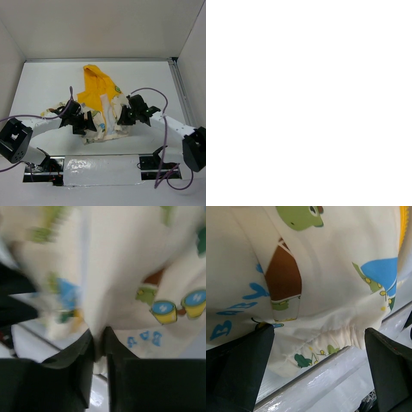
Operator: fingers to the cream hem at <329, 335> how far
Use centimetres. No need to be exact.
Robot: About 4 centimeters
